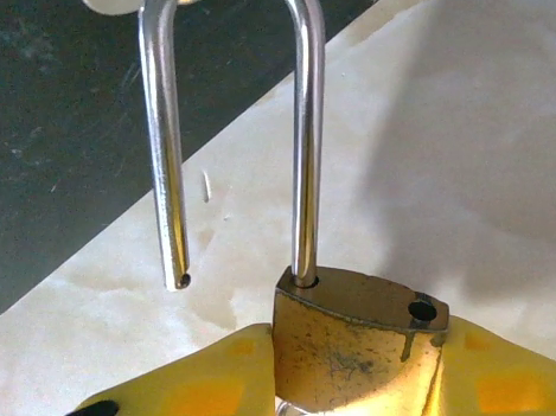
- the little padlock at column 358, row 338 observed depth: 7.7 centimeters
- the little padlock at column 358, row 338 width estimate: 2.9 centimeters
